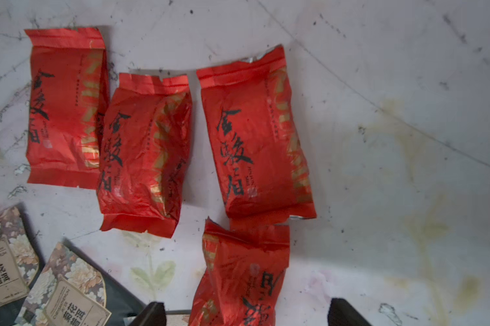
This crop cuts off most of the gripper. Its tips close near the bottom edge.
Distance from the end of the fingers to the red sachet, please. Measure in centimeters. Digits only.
3.3
